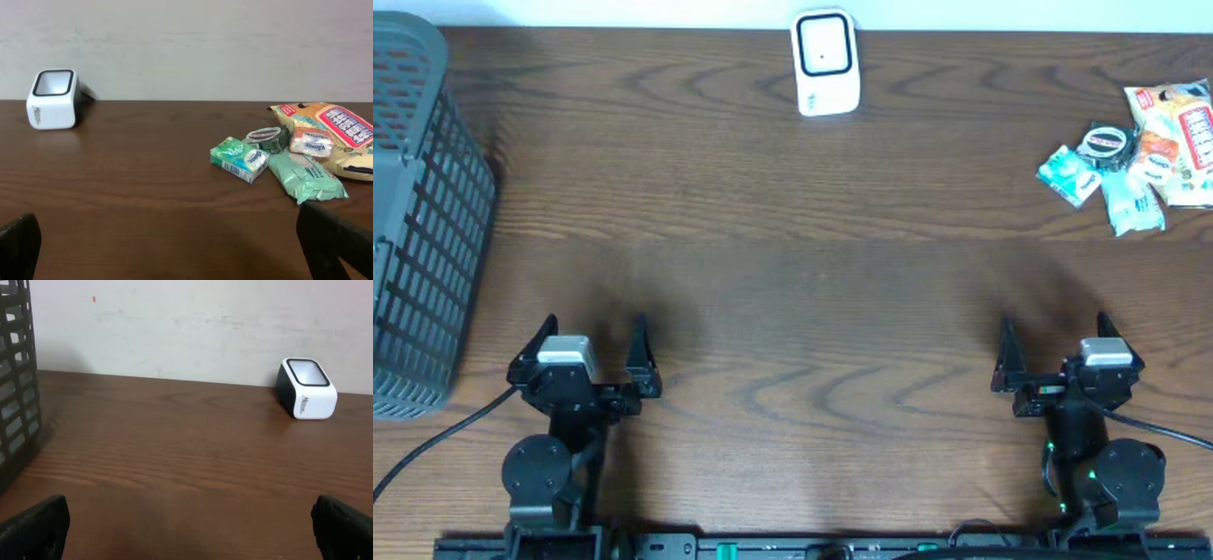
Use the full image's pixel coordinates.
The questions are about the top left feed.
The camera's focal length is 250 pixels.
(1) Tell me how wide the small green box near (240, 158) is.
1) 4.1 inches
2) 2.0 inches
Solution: 2
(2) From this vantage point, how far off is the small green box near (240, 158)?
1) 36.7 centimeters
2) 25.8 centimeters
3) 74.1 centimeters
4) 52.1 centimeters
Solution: 1
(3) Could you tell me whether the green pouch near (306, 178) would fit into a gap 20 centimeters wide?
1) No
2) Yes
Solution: 2
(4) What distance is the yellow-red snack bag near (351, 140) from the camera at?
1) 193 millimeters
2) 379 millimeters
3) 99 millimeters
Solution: 2
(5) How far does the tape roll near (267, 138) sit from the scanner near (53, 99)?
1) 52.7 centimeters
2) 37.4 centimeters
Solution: 2
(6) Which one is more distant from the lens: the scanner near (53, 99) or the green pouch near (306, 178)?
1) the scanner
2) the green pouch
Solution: 1
